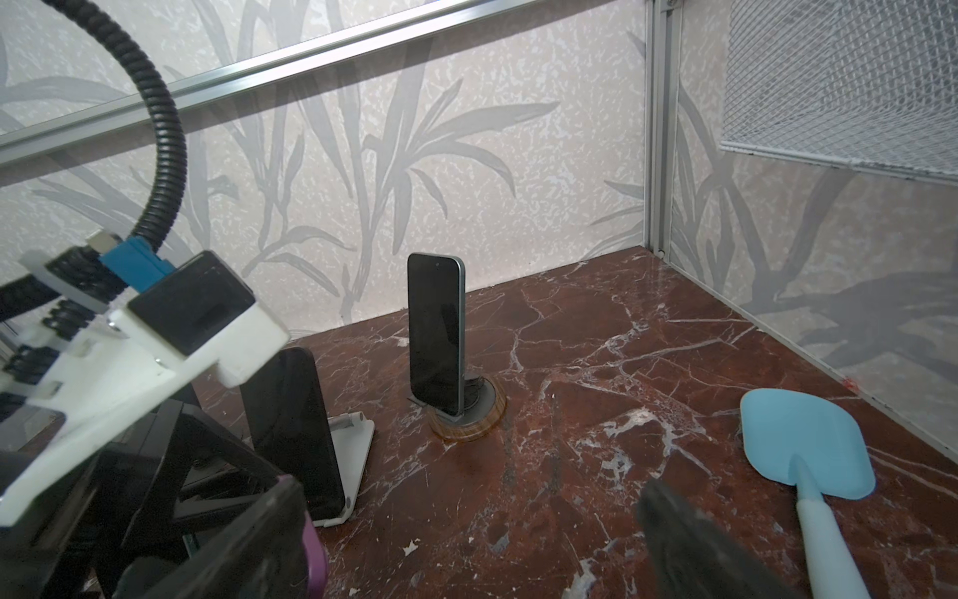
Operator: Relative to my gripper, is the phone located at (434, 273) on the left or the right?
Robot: left
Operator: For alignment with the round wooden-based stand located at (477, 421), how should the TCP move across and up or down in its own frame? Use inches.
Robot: 0.6 in right, 7.1 in down
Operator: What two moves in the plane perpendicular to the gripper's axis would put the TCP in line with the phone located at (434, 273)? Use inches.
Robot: 1.1 in left, 1.3 in down
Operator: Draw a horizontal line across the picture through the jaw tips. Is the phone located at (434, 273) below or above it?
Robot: above
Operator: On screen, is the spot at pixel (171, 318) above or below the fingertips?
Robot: above
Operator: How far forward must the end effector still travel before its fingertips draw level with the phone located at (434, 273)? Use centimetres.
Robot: ~23.1 cm
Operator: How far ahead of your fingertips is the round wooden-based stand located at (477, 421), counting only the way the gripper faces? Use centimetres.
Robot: ~20.6 cm
